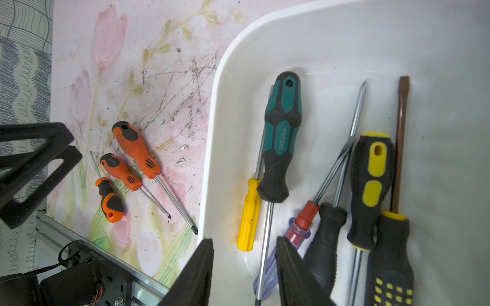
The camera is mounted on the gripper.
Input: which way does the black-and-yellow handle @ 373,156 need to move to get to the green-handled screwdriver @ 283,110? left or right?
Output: left
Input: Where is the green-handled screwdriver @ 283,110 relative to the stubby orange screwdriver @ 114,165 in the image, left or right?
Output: right
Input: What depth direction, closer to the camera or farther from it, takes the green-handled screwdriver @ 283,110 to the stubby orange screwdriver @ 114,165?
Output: farther
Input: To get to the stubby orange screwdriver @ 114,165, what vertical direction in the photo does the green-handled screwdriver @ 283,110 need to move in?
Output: down
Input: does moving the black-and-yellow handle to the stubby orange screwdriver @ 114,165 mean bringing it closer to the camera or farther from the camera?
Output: farther
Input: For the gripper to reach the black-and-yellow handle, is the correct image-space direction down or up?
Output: up
